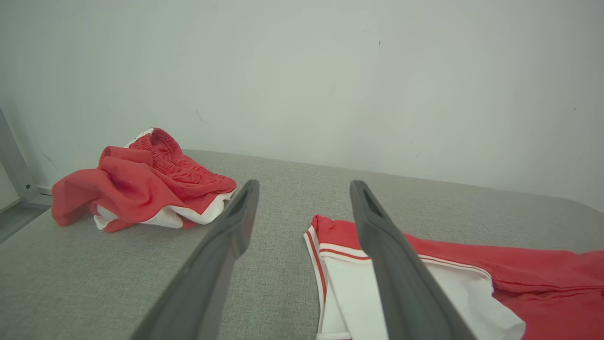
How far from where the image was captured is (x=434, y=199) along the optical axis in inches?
14.70

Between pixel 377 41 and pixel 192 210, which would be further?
pixel 377 41

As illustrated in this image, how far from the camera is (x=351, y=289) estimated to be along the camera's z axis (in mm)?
195

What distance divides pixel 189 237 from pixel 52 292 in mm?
111

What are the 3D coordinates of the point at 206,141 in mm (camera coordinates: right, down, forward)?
(-237, -52, 579)

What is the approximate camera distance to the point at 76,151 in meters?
0.59

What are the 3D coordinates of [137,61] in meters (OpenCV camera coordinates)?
(-0.362, -0.224, 0.502)

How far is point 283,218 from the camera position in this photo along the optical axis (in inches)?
10.79

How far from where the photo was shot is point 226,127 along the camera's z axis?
1.854 ft

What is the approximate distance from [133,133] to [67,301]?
49.6 cm

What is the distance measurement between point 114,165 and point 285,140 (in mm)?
391

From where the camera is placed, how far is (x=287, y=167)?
40.7 centimetres

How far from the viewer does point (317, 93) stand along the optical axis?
0.53 m

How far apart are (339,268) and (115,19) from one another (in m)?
0.63

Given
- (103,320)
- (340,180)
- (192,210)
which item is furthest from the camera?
(340,180)

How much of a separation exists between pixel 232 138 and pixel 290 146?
0.14 m

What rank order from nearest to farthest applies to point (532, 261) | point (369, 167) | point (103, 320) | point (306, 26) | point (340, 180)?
point (103, 320), point (532, 261), point (340, 180), point (306, 26), point (369, 167)

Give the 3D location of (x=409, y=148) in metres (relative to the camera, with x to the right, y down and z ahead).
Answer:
(0.278, -0.037, 0.591)

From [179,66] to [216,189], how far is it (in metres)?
0.38

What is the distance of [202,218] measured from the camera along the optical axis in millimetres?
233

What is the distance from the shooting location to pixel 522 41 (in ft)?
1.60

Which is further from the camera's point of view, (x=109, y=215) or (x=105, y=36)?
(x=105, y=36)

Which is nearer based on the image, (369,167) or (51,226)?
(51,226)
